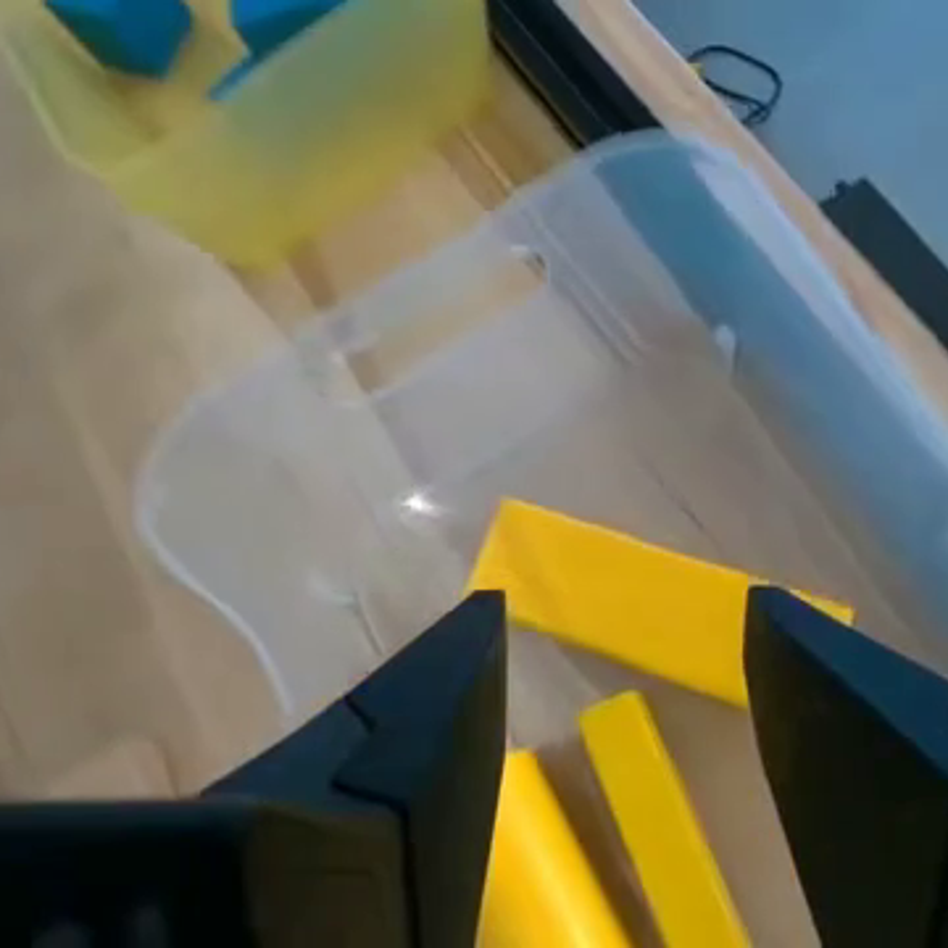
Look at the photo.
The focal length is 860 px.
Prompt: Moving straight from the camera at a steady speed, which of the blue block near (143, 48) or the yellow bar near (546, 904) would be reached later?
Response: the blue block

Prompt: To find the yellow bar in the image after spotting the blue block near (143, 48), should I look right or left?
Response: right

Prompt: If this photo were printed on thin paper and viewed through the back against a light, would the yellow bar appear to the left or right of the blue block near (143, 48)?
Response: left

